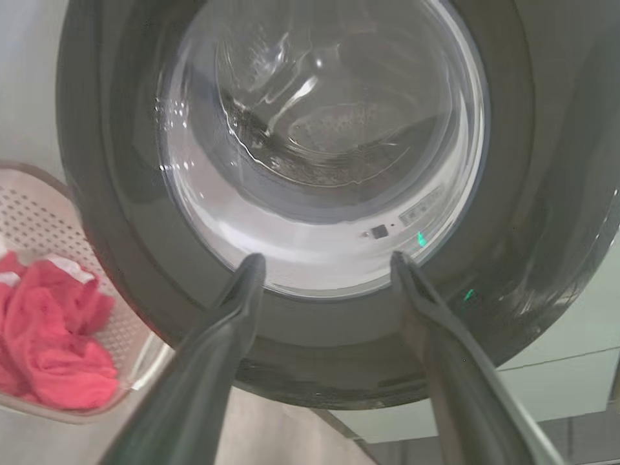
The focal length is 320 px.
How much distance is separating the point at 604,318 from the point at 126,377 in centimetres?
87.9

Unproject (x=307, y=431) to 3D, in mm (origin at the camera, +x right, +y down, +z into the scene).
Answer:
(-11, 684, 1054)

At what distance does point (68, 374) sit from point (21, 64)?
36.4 cm

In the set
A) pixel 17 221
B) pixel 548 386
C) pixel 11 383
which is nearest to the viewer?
pixel 11 383

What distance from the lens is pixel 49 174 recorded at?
0.47m

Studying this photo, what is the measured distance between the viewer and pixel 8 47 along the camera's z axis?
1.206ft

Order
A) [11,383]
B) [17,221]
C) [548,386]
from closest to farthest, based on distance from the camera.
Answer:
[11,383] → [17,221] → [548,386]

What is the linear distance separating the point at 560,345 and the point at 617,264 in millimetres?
272

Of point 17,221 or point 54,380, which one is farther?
point 17,221

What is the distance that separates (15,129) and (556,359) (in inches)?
44.43

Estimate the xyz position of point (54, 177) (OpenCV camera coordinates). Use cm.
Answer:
(-36.0, -7.8, 46.7)

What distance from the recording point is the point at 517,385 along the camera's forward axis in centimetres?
80.4

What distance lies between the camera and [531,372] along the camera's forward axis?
760 millimetres

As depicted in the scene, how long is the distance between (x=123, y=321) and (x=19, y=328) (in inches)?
4.83

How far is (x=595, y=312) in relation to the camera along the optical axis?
1.923ft

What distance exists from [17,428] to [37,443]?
0.03m

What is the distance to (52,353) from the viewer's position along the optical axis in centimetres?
38.9

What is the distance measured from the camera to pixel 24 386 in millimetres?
338

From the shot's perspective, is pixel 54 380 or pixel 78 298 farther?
pixel 78 298

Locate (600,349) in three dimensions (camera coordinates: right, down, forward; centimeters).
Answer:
(69.7, 28.1, 66.9)

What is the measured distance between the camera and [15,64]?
1.243 ft

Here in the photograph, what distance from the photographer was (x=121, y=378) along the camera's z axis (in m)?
0.41

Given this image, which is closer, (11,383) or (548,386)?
(11,383)
